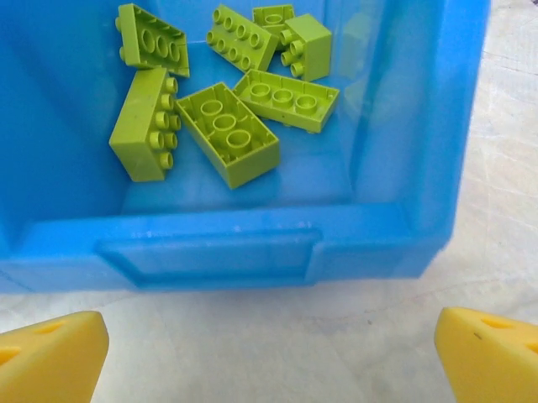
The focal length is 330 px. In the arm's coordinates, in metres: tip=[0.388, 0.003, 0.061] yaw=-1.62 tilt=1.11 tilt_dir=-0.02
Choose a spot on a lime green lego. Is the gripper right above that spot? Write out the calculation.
Lime green lego: pixel (154, 44)
Where the gripper would land: (277, 366)
Offset right in the image: about -0.069 m
Offset up in the image: about 0.169 m
Image right, in the arm's axes = (cos(yaw), sin(yaw)) = (cos(-1.62), sin(-1.62)) = (-0.049, -0.999)
Image up, in the arm's axes = (-sin(yaw), cos(yaw)) = (0.999, -0.049)
Move = offset right * image right + offset up * image up = -0.069 * (-0.049, -0.999) + 0.169 * (0.999, -0.049) = (0.172, 0.061) m
New position = tip + move = (0.388, 0.003) + (0.172, 0.061) = (0.560, 0.064) m
Length of the move = sqrt(0.172^2 + 0.061^2) = 0.182 m
Lined up (within 0.02 m)? 0.182 >= 0.02, so no
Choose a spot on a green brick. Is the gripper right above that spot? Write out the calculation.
Green brick: pixel (290, 101)
Where the gripper would land: (277, 366)
Offset right in the image: about 0.012 m
Offset up in the image: about 0.145 m
Image right, in the arm's axes = (cos(yaw), sin(yaw)) = (cos(-1.62), sin(-1.62)) = (-0.049, -0.999)
Image up, in the arm's axes = (-sin(yaw), cos(yaw)) = (0.999, -0.049)
Move = offset right * image right + offset up * image up = 0.012 * (-0.049, -0.999) + 0.145 * (0.999, -0.049) = (0.144, -0.019) m
New position = tip + move = (0.388, 0.003) + (0.144, -0.019) = (0.532, -0.016) m
Length of the move = sqrt(0.144^2 + (-0.019)^2) = 0.145 m
Lined up (within 0.02 m)? 0.145 >= 0.02, so no
